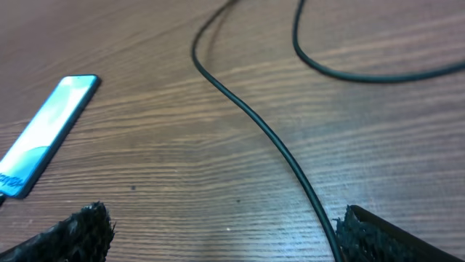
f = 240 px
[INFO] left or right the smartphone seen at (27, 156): left
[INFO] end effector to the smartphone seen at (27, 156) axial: 15.5 cm
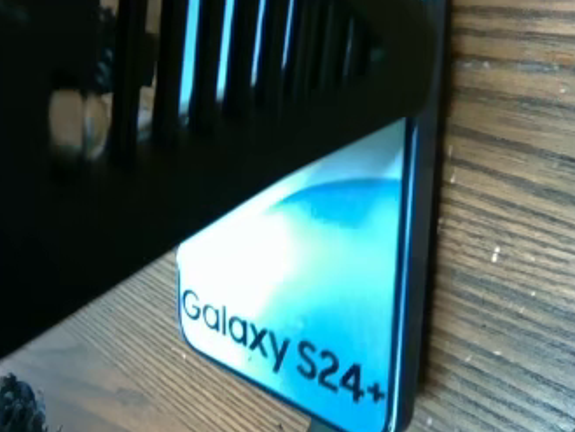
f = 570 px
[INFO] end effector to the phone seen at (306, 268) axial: 3.7 cm
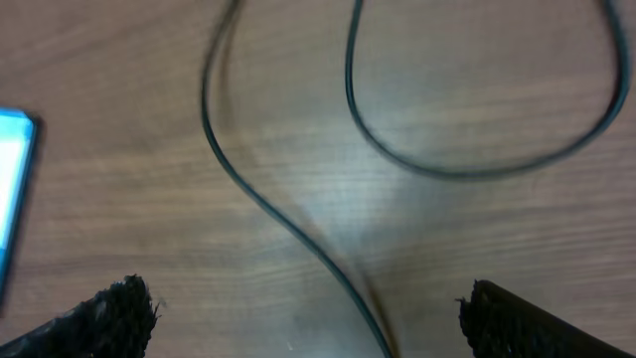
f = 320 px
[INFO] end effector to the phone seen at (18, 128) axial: 17.0 cm
